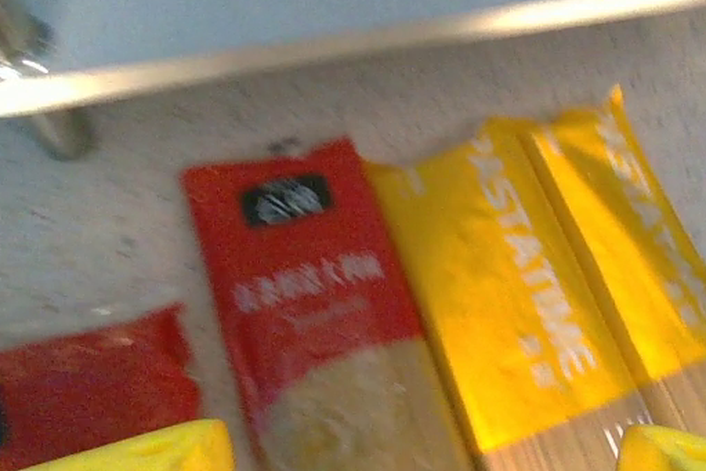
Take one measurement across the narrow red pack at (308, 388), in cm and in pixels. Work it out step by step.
True size ≈ 7.9 cm
Opposite edges: (243, 411), (427, 347)
Apparent size = √((427 − 243)² + (411 − 347)²) = 195 px
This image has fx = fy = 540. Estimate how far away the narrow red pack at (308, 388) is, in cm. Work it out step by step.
Distance from the camera = focal length × true size ÷ apparent size = 540 × 7.9 ÷ 195 = 21.9 cm
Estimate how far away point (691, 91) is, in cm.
36.2
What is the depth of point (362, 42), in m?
0.24
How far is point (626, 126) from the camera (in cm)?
29.8
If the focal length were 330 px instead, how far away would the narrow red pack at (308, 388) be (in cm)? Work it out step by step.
Distance from the camera = focal length × true size ÷ apparent size = 330 × 7.9 ÷ 195 = 13.4 cm
